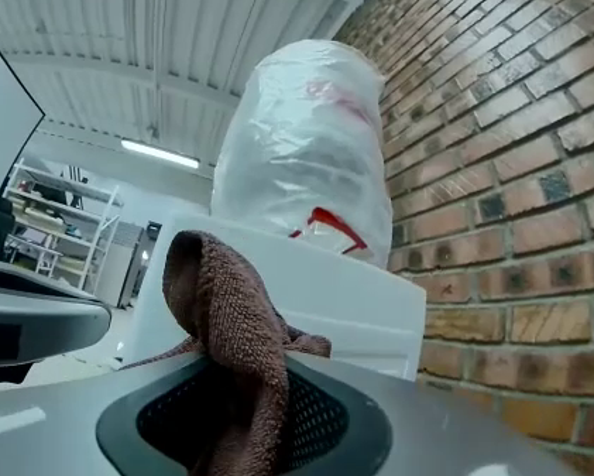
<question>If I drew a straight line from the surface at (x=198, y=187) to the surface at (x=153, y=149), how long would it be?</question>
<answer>1.23 m</answer>
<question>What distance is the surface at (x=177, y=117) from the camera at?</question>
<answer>2.36 m</answer>
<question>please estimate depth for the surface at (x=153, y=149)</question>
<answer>2.49 m</answer>
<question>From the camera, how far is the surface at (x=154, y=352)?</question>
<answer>0.09 m</answer>
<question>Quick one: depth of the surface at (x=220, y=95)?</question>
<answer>2.05 m</answer>
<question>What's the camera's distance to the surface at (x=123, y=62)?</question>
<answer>1.53 m</answer>
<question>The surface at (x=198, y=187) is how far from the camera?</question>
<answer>3.65 m</answer>
